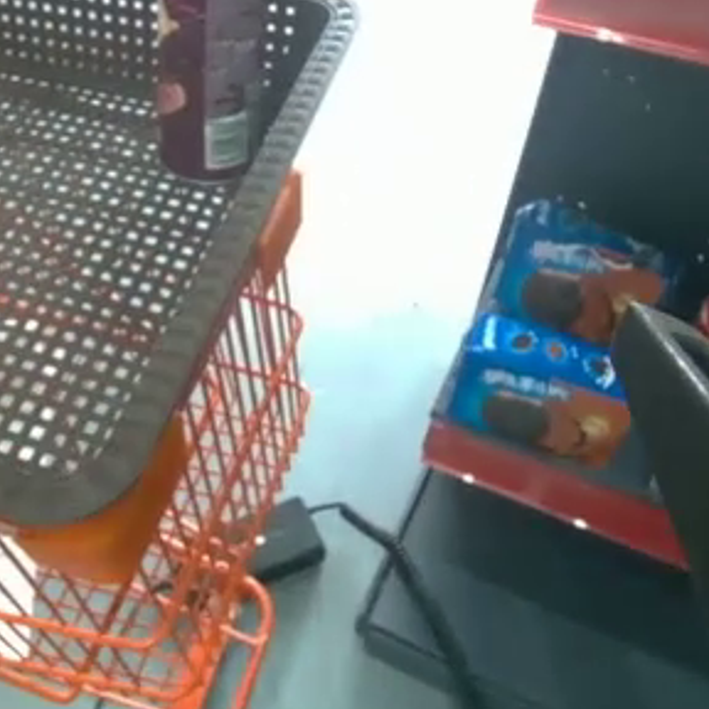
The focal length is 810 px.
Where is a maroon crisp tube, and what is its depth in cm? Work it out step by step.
Location: (195, 43)
Endpoints: (158, 49), (262, 49)
Size in the image = 262 - 158 = 104 px
Physical size ≈ 5.2 cm
Depth = focal length * physical size / size in the image = 810 * 5.2 / 104 = 40.5 cm
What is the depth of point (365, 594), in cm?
117.7
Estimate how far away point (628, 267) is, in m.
0.696
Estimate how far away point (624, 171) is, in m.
0.742
